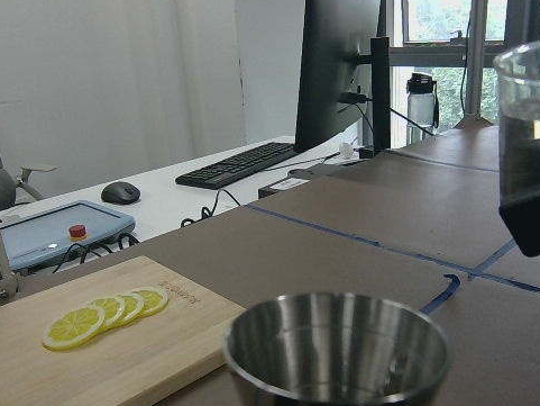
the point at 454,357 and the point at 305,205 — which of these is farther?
the point at 305,205

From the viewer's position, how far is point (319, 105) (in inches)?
42.11

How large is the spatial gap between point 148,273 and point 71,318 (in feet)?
0.379

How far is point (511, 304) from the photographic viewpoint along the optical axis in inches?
20.22

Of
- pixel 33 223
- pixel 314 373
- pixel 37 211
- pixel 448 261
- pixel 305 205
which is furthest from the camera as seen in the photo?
pixel 37 211

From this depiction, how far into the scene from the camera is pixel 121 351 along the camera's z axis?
0.453m

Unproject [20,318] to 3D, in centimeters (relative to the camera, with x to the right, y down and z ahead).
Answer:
(-24.7, 11.5, 51.9)

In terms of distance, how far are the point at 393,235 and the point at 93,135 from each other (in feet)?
7.561

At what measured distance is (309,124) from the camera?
1.046 m

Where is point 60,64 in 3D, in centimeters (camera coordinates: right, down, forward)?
(-99.0, -65.1, 253.5)

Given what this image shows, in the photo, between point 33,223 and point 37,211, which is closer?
point 33,223

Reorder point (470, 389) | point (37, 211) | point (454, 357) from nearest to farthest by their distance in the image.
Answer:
point (470, 389) < point (454, 357) < point (37, 211)

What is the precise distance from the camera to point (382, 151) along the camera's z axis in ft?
4.017

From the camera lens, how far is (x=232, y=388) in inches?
16.59

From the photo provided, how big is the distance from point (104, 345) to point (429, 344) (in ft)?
1.332

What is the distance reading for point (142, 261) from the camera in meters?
0.634

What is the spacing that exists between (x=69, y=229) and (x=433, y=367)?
93.8cm

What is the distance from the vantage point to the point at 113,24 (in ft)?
8.838

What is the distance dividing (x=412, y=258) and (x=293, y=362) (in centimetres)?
53.0

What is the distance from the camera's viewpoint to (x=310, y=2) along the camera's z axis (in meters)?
0.945

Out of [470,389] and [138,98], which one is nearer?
[470,389]

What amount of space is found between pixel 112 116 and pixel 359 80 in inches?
71.55

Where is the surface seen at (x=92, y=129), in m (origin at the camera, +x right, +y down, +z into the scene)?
(-0.898, -0.368, 2.699)
